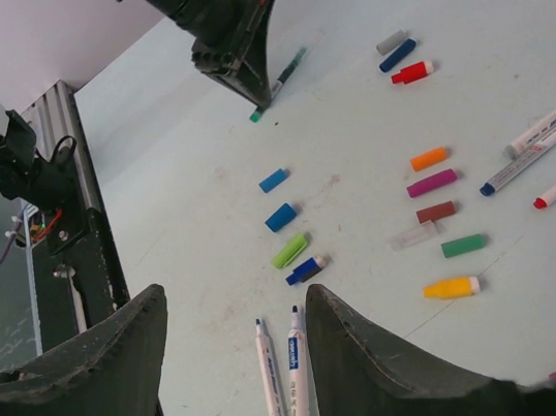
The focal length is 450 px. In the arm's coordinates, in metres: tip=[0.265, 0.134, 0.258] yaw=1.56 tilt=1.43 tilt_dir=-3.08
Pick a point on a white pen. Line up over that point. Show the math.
White pen: at (261, 342)
Where the gripper would land: (390, 408)
Error right in the picture ≈ -0.102 m
Error up in the picture ≈ 0.065 m
Picture right, in the arm's axes = (cos(yaw), sin(yaw)) = (cos(1.56), sin(1.56)) = (0.011, 1.000)
Picture up, in the arm's axes = (-sin(yaw), cos(yaw)) = (-1.000, 0.011)
Move = error right * picture right + error up * picture up = -0.102 * (0.011, 1.000) + 0.065 * (-1.000, 0.011) = (-0.066, -0.101) m
Target = tip + move = (0.265, 0.134) + (-0.066, -0.101) = (0.199, 0.033) m
Distance to move = sqrt((-0.066)^2 + (-0.101)^2) = 0.121 m
Lined up already (within 0.02 m)? 0.121 >= 0.02, so no
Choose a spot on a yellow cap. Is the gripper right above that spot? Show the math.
Yellow cap: at (454, 288)
Where the gripper would land: (390, 408)
Error right in the picture ≈ 0.065 m
Error up in the picture ≈ 0.082 m
Picture right, in the arm's axes = (cos(yaw), sin(yaw)) = (cos(1.56), sin(1.56)) = (0.011, 1.000)
Picture up, in the arm's axes = (-sin(yaw), cos(yaw)) = (-1.000, 0.011)
Move = error right * picture right + error up * picture up = 0.065 * (0.011, 1.000) + 0.082 * (-1.000, 0.011) = (-0.081, 0.066) m
Target = tip + move = (0.265, 0.134) + (-0.081, 0.066) = (0.184, 0.200) m
Distance to move = sqrt((-0.081)^2 + 0.066^2) = 0.104 m
Lined up (within 0.02 m)? 0.104 >= 0.02, so no
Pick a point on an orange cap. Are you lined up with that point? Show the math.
Orange cap: at (424, 161)
Where the gripper would land: (390, 408)
Error right in the picture ≈ 0.069 m
Error up in the picture ≈ 0.208 m
Picture right, in the arm's axes = (cos(yaw), sin(yaw)) = (cos(1.56), sin(1.56)) = (0.011, 1.000)
Picture up, in the arm's axes = (-sin(yaw), cos(yaw)) = (-1.000, 0.011)
Move = error right * picture right + error up * picture up = 0.069 * (0.011, 1.000) + 0.208 * (-1.000, 0.011) = (-0.207, 0.071) m
Target = tip + move = (0.265, 0.134) + (-0.207, 0.071) = (0.058, 0.205) m
Distance to move = sqrt((-0.207)^2 + 0.071^2) = 0.219 m
Lined up (within 0.02 m)? 0.219 >= 0.02, so no
